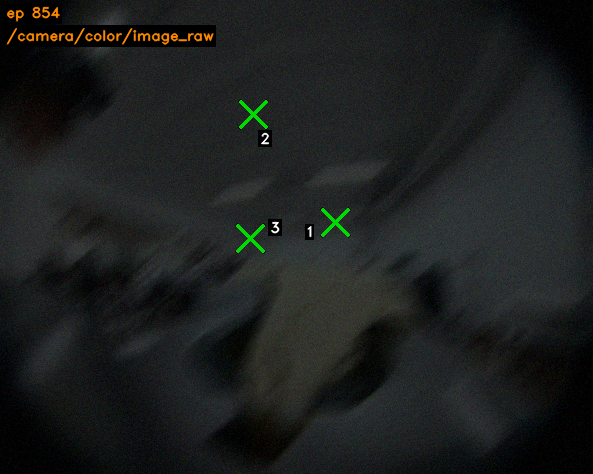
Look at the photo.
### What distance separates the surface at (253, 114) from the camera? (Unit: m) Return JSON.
{"value_m": 1.86}

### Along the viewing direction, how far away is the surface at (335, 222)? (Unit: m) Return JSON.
{"value_m": 5.15}

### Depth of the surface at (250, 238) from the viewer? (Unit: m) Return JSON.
{"value_m": 5.77}

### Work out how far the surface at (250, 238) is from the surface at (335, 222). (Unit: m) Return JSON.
{"value_m": 3.54}

